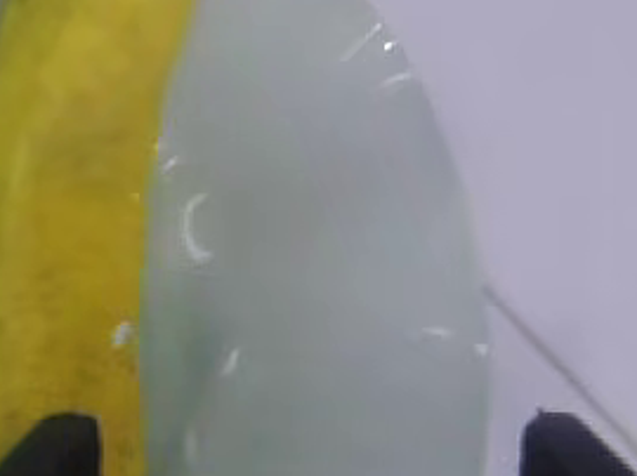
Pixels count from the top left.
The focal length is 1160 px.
The distance between the camera and point [182, 137] comes out to 26.5cm.
By my estimate, point [86, 88] is 22.2cm from the camera.
By my estimate, the banana @ [43, 279] is 22.5cm from the camera.
The plate @ [314, 375] sits 27.5cm from the camera.
Measured from the camera, point [534, 307] is 36.0cm away.
How much farther point [454, 81] is than point [477, 378] from the camera: 7.7cm.
The plate @ [314, 375] and point [86, 88] are 9.2cm apart.
Relative to the camera, point [289, 144] sits at a depth of 26.7cm.
